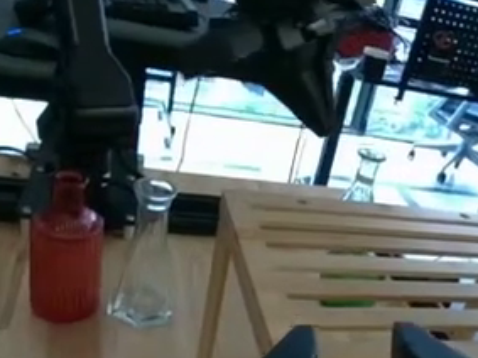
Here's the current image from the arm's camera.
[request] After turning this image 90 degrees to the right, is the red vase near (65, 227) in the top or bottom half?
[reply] top
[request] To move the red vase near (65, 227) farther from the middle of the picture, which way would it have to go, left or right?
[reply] left
